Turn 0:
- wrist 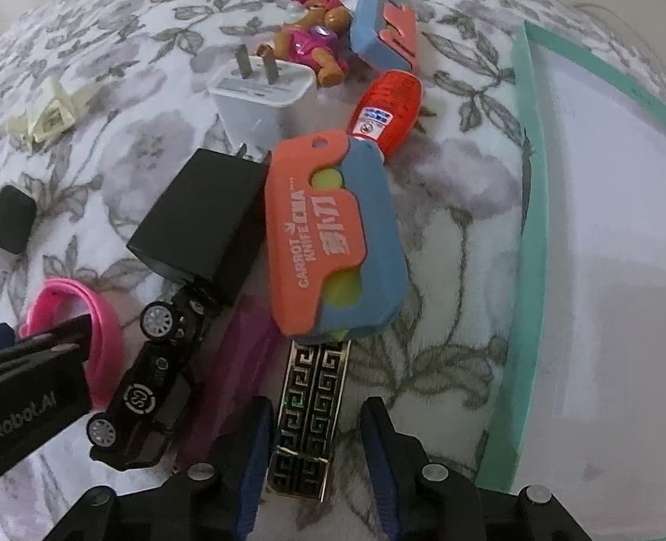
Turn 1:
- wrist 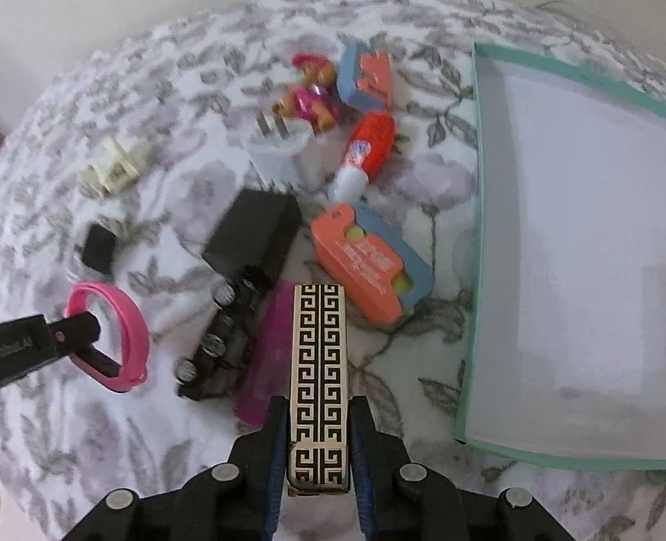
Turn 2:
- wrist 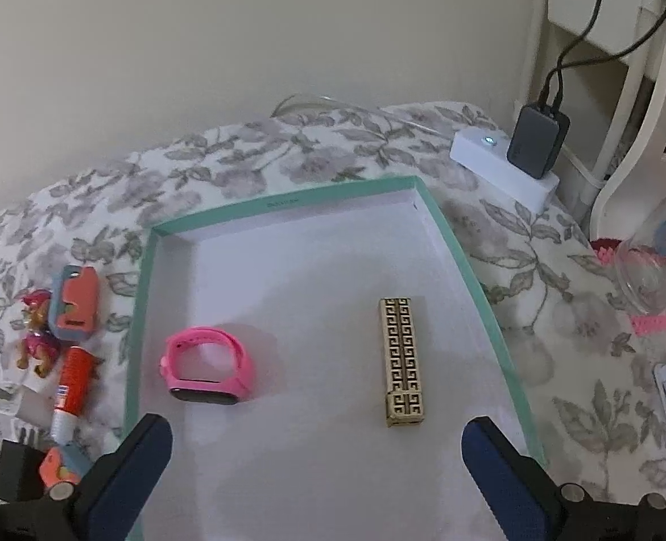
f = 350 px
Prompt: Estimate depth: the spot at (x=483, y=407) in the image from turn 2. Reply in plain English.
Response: 0.190 m.

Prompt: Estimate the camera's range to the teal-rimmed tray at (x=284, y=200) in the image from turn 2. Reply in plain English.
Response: Approximately 0.280 m.

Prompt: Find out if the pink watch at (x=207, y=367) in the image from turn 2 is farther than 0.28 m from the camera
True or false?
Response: False

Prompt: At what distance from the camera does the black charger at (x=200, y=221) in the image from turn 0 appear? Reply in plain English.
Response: About 0.116 m from the camera.

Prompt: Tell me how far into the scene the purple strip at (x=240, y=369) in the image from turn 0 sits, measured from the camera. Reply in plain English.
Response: It's roughly 0.122 m from the lens.

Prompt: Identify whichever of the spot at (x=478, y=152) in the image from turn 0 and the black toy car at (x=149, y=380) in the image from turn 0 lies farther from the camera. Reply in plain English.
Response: The spot at (x=478, y=152) in the image from turn 0, by depth.

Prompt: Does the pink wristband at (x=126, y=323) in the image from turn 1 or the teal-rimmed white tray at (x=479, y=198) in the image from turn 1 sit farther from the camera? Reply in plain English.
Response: That would be the teal-rimmed white tray.

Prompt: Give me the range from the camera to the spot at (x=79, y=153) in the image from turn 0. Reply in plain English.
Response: 0.168 m, roughly.

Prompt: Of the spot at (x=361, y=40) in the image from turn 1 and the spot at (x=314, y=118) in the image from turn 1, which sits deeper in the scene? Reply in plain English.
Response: It would be the spot at (x=361, y=40) in the image from turn 1.

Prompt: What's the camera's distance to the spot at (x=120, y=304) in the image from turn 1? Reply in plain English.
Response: Maybe 0.149 m.

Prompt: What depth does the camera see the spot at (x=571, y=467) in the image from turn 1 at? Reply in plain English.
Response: About 0.106 m.

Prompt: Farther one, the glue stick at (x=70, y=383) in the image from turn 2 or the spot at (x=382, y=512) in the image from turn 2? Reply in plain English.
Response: The glue stick at (x=70, y=383) in the image from turn 2 lies farther out.

